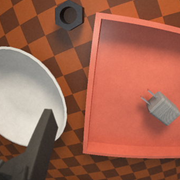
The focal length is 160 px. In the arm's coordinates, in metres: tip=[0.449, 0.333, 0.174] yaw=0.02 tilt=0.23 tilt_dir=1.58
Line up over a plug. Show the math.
Plug: pixel (162, 107)
Going straight down, the gripper lands at: (118, 65)
Offset right in the picture ≈ 0.056 m
Offset up in the picture ≈ -0.048 m
Picture right, in the arm's axes = (cos(yaw), sin(yaw)) = (cos(0.02), sin(0.02)) = (1.000, 0.020)
Picture up, in the arm's axes = (-sin(yaw), cos(yaw)) = (-0.020, 1.000)
Move = offset right × picture right + offset up × picture up = 0.056 × (1.000, 0.020) + (-0.048) × (-0.020, 1.000) = (0.057, -0.047) m
Target = tip + move = (0.449, 0.333) + (0.057, -0.047) = (0.506, 0.286) m
Distance to move = √(0.057² + (-0.047)²) = 0.074 m
Lined up to begin with (within 0.02 m)? 0.074 ≥ 0.02, so no
